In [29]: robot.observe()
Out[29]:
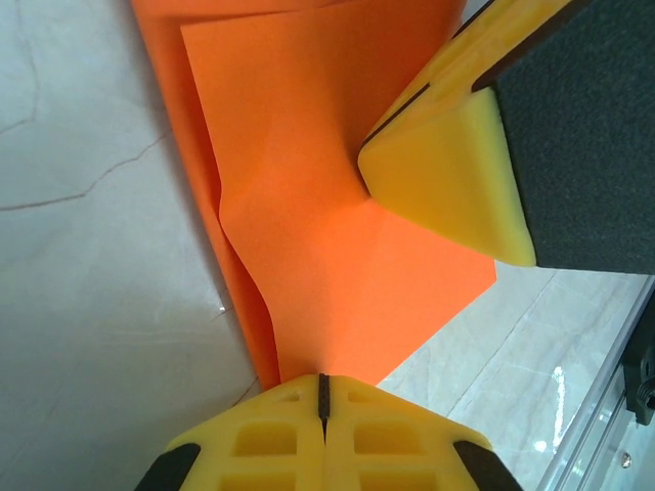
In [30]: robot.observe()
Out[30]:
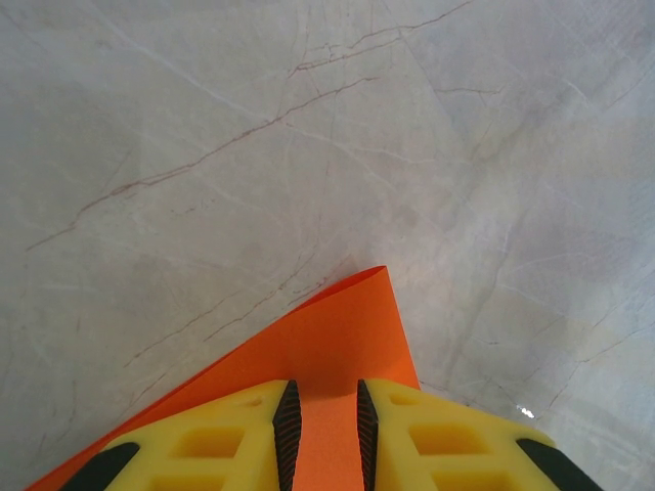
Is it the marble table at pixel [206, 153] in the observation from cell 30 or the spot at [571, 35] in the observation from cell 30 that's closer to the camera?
the marble table at pixel [206, 153] in the observation from cell 30

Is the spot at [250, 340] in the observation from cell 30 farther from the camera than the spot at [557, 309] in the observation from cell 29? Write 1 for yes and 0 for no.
0

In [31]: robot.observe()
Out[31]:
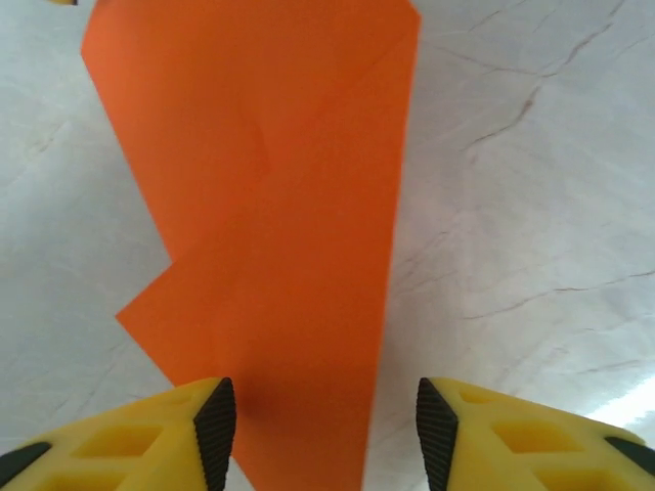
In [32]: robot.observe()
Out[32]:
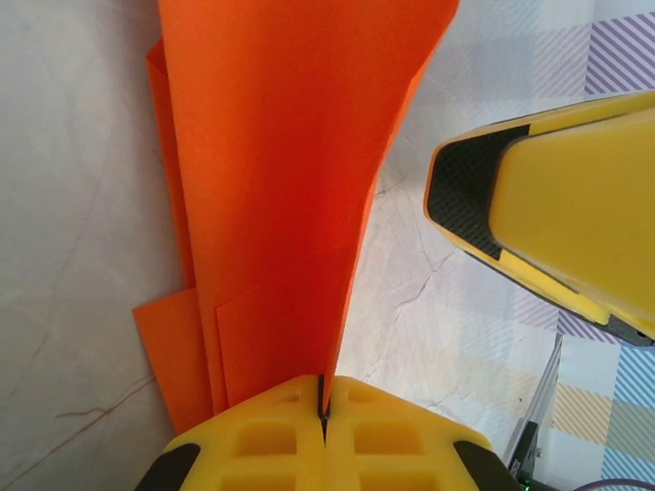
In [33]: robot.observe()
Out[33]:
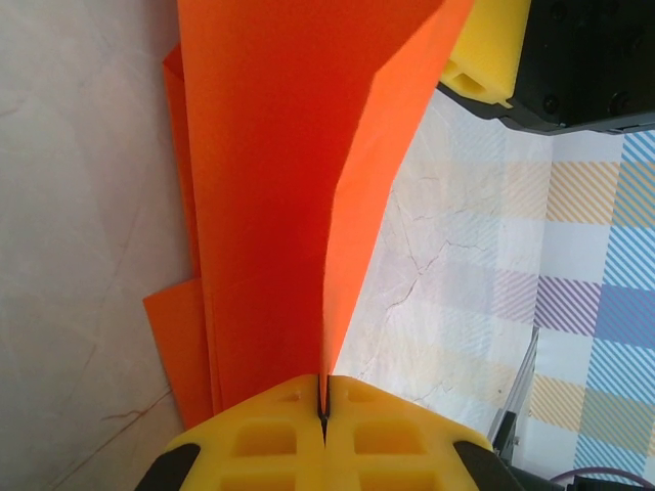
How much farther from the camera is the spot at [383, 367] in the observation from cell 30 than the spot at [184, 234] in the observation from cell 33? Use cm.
2.7 centimetres

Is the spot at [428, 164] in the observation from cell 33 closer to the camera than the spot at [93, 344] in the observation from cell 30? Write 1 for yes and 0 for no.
0

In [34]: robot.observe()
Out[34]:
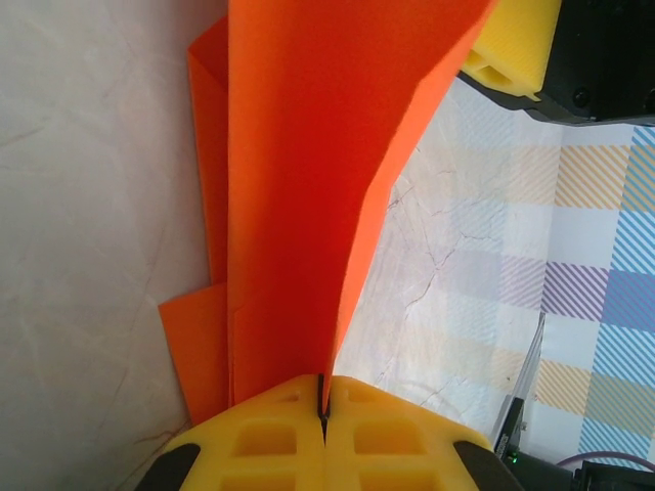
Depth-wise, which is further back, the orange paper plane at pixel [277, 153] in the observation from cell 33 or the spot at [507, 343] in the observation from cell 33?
the spot at [507, 343] in the observation from cell 33

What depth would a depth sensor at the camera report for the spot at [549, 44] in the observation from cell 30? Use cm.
12.2 centimetres

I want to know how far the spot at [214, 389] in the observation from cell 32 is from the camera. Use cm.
7.8 centimetres

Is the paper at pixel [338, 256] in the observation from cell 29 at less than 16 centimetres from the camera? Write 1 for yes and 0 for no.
1

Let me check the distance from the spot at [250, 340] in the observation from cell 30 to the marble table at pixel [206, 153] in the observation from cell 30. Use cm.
3.9 centimetres

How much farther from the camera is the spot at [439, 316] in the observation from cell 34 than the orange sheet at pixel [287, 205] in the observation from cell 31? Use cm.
6.1 centimetres

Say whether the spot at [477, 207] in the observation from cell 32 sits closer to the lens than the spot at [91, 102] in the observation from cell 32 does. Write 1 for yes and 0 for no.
0

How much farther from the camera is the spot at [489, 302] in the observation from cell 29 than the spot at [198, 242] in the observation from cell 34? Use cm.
7.0 centimetres

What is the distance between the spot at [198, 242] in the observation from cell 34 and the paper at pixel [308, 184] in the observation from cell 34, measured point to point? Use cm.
2.2 centimetres

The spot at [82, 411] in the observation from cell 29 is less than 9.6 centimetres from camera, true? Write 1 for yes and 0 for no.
1

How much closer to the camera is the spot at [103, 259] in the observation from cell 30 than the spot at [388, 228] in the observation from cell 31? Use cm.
6.1 centimetres

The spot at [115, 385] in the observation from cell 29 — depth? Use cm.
6.7 centimetres

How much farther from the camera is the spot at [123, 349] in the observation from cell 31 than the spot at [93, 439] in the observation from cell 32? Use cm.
7.7 centimetres

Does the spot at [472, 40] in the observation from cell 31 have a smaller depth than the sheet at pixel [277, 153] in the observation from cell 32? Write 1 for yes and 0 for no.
0

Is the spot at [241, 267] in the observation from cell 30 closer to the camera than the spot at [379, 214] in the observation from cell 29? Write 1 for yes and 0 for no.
1

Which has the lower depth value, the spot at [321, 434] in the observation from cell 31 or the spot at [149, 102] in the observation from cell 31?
the spot at [321, 434] in the observation from cell 31

